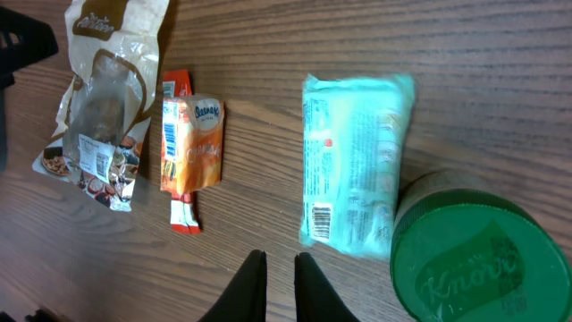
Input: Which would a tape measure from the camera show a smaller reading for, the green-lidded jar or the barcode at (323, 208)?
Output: the green-lidded jar
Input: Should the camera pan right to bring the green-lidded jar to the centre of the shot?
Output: yes
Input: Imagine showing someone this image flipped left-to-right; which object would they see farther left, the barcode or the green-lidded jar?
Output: the green-lidded jar
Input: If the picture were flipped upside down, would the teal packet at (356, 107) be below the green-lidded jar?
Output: yes
